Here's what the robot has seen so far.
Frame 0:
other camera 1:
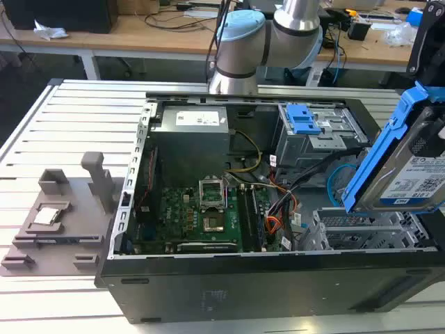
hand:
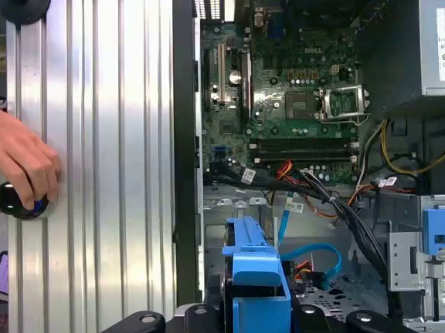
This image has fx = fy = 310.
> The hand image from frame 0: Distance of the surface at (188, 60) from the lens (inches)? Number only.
11.9
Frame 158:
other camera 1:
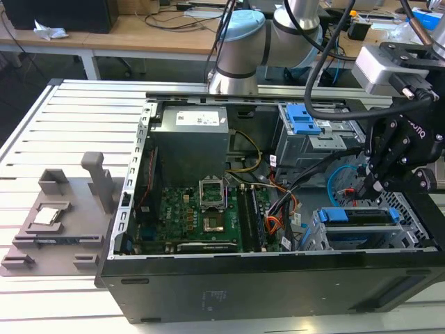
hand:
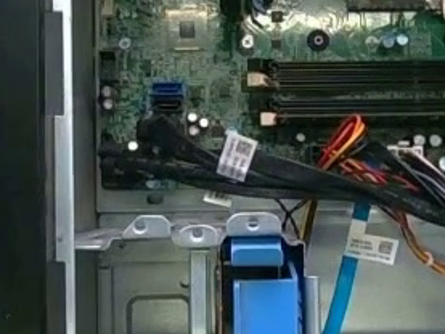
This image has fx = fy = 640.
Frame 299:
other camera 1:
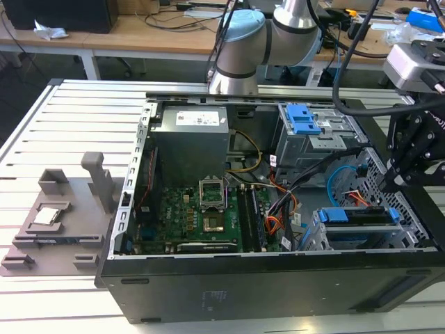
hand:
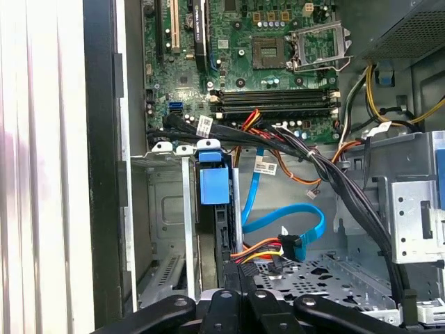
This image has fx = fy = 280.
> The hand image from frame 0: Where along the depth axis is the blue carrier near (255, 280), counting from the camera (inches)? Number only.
4.4
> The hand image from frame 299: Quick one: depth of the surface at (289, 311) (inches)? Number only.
3.9
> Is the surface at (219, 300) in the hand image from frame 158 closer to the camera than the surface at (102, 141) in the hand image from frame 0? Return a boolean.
True
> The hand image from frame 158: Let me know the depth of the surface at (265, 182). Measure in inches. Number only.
10.9
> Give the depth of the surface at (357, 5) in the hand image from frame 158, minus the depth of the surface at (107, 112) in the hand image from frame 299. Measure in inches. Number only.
6.4
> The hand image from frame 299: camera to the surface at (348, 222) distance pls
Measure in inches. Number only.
12.0
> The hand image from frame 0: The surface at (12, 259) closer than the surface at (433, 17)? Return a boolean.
False
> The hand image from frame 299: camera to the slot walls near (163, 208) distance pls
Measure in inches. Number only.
14.0
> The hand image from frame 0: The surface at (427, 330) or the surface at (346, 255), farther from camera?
surface at (346, 255)
